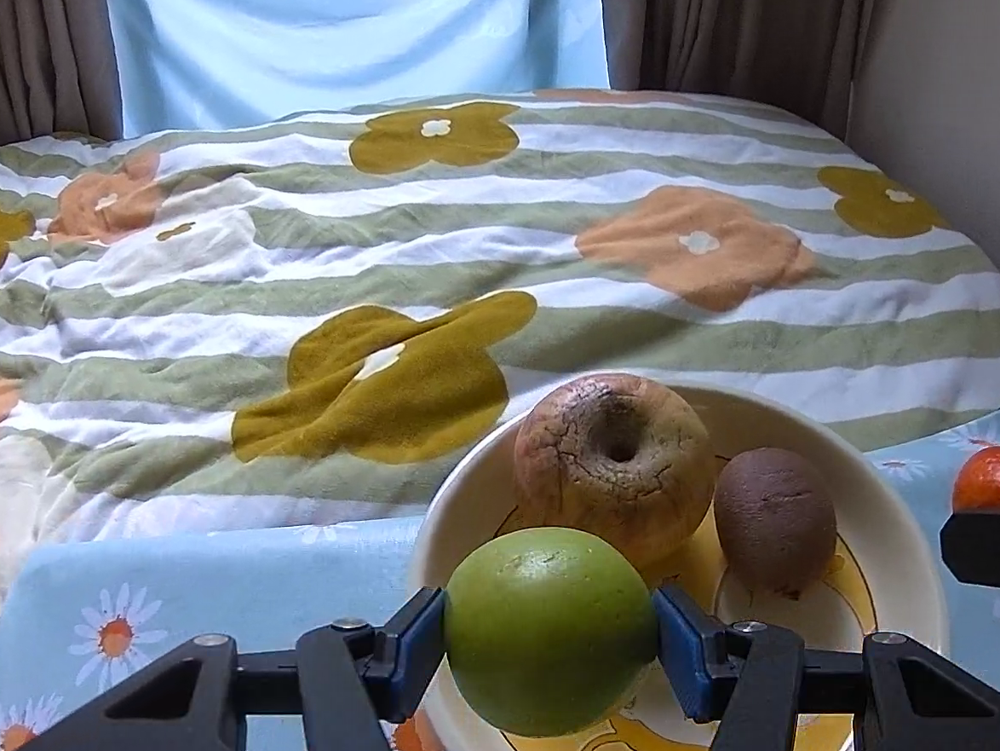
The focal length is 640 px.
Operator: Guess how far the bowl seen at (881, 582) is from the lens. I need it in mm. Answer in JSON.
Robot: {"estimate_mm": 231}
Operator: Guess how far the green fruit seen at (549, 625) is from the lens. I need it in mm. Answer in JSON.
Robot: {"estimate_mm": 125}
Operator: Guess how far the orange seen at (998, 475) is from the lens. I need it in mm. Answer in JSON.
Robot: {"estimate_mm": 133}
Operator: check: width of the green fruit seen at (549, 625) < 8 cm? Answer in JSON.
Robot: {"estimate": true}
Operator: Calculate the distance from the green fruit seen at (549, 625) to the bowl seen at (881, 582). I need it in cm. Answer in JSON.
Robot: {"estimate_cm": 17.2}
